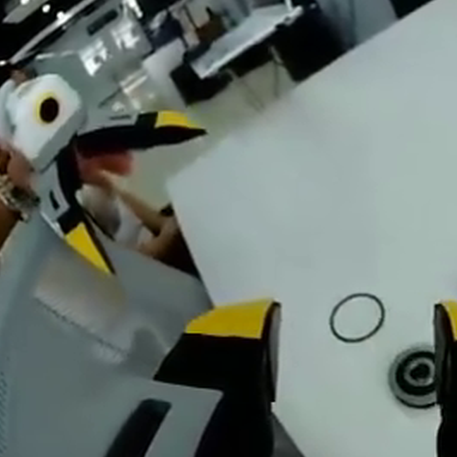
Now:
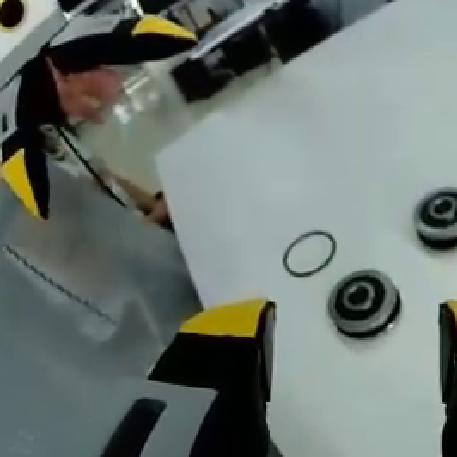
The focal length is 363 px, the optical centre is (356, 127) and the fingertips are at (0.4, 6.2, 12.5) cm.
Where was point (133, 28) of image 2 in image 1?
[155, 120]
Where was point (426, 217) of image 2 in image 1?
out of view
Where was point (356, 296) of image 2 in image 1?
[417, 371]
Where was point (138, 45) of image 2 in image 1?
[158, 133]
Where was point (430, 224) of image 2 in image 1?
out of view
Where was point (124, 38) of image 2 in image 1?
[146, 130]
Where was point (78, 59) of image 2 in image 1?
[100, 144]
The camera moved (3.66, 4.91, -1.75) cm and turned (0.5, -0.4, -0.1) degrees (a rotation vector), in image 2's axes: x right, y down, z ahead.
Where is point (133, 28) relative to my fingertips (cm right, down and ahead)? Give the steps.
Same point in image 1: (155, 120)
Lens distortion: too large to triangulate
Depth by eye ≈ 20.4 cm
Right of the camera ≈ -15.0 cm
Down from the camera ≈ -6.7 cm
Offset = (right, down, depth) - fingertips = (-15.0, -6.7, 20.4) - (0.4, 6.2, 12.5) = (-15.4, -12.9, 7.9) cm
If I closed now, would that point be between the fingertips? no
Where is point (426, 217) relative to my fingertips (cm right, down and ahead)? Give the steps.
Same point in image 1: out of view, so can't triangulate
Depth by eye ≈ 22.8 cm
Right of the camera ≈ 4.6 cm
Down from the camera ≈ 5.8 cm
Offset = (right, down, depth) - fingertips = (4.6, 5.8, 22.8) - (0.4, 6.2, 12.5) = (4.2, -0.4, 10.3) cm
If I closed now, would that point be between the fingertips? no
